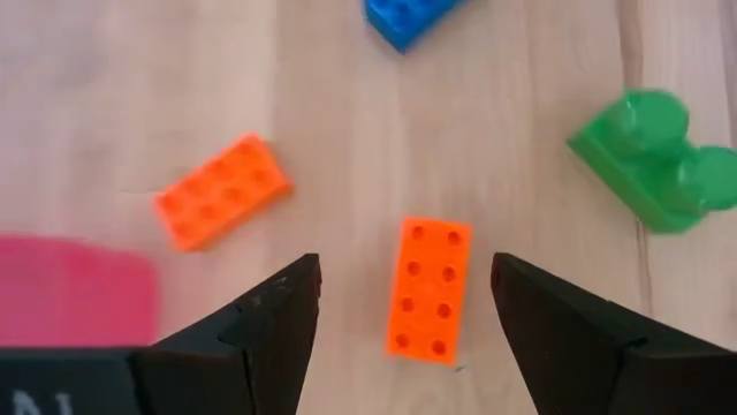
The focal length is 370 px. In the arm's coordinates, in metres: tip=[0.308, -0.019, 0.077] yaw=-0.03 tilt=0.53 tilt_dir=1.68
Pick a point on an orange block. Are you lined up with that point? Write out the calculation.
Orange block: at (428, 289)
Going straight down, the gripper lands at: (405, 277)
Error right in the image: about 0.010 m
Error up in the image: about -0.006 m
Image right, in the arm's axes = (cos(yaw), sin(yaw)) = (cos(-0.03), sin(-0.03)) = (1.000, -0.030)
Image up, in the arm's axes = (-sin(yaw), cos(yaw)) = (0.030, 1.000)
Move = error right * image right + error up * image up = 0.010 * (1.000, -0.030) + (-0.006) * (0.030, 1.000) = (0.010, -0.006) m
Target = tip + move = (0.308, -0.019) + (0.010, -0.006) = (0.318, -0.025) m
Distance to move = sqrt(0.010^2 + (-0.006)^2) = 0.012 m
Lined up (within 0.02 m)? 0.012 < 0.02, so yes
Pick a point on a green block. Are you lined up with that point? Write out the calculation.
Green block: at (651, 163)
Going straight down, the gripper lands at: (405, 277)
Error right in the image: about 0.108 m
Error up in the image: about 0.048 m
Image right, in the arm's axes = (cos(yaw), sin(yaw)) = (cos(-0.03), sin(-0.03)) = (1.000, -0.030)
Image up, in the arm's axes = (-sin(yaw), cos(yaw)) = (0.030, 1.000)
Move = error right * image right + error up * image up = 0.108 * (1.000, -0.030) + 0.048 * (0.030, 1.000) = (0.109, 0.045) m
Target = tip + move = (0.308, -0.019) + (0.109, 0.045) = (0.417, 0.026) m
Distance to move = sqrt(0.109^2 + 0.045^2) = 0.118 m
Lined up (within 0.02 m)? 0.118 >= 0.02, so no
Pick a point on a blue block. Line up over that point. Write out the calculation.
Blue block: at (403, 17)
Going straight down, the gripper lands at: (405, 277)
Error right in the image: about 0.002 m
Error up in the image: about 0.128 m
Image right, in the arm's axes = (cos(yaw), sin(yaw)) = (cos(-0.03), sin(-0.03)) = (1.000, -0.030)
Image up, in the arm's axes = (-sin(yaw), cos(yaw)) = (0.030, 1.000)
Move = error right * image right + error up * image up = 0.002 * (1.000, -0.030) + 0.128 * (0.030, 1.000) = (0.006, 0.128) m
Target = tip + move = (0.308, -0.019) + (0.006, 0.128) = (0.314, 0.109) m
Distance to move = sqrt(0.006^2 + 0.128^2) = 0.128 m
Already lined up (within 0.02 m)? 0.128 >= 0.02, so no
